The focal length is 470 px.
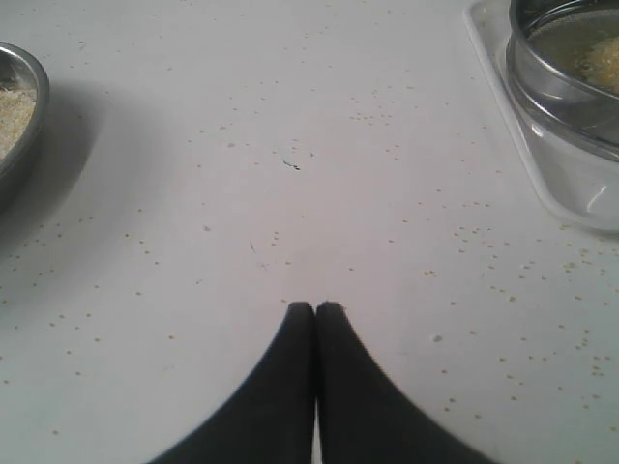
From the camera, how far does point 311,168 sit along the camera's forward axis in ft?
1.051

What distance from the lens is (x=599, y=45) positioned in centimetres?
36.2

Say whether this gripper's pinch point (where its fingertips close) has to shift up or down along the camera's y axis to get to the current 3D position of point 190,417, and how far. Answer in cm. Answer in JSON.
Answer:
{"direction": "down", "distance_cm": 6.3}

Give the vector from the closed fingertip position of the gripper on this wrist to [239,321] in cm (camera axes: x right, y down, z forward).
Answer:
(-3.8, 2.6, 13.0)

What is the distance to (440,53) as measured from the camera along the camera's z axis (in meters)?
0.398

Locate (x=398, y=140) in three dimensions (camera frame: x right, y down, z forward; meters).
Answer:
(0.063, -0.049, 0.333)

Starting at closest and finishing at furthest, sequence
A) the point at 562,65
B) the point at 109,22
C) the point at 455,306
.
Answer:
the point at 455,306 < the point at 562,65 < the point at 109,22

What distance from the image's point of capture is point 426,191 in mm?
301

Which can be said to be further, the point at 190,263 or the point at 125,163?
the point at 125,163

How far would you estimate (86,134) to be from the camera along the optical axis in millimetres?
356

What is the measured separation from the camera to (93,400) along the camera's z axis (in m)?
0.227

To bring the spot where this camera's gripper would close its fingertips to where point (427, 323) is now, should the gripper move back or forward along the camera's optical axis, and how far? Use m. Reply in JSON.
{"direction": "forward", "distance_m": 0.123}

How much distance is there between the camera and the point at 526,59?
317 mm

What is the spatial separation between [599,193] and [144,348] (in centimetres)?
27.5

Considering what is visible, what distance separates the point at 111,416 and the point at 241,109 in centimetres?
22.7

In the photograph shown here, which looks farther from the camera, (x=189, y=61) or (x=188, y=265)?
(x=189, y=61)

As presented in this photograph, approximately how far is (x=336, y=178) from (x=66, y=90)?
0.244 metres

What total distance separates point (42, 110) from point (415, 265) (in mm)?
256

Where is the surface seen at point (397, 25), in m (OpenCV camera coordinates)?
(0.080, -0.166, 0.430)

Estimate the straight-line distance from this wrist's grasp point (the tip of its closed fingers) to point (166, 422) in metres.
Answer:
0.135

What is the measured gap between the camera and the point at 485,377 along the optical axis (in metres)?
0.223

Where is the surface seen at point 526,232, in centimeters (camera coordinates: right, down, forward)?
(12.6, 1.3, 27.6)

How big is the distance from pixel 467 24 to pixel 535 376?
307mm

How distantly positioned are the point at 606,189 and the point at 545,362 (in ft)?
0.417

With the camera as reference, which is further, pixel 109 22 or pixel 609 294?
pixel 109 22

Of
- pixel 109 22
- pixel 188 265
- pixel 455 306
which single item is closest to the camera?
pixel 455 306

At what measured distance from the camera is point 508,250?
0.268 meters
